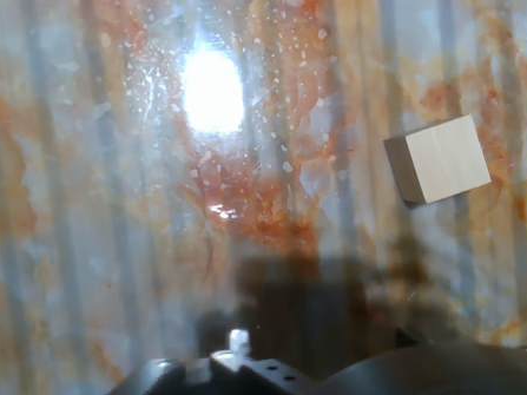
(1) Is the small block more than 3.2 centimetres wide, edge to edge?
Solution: yes
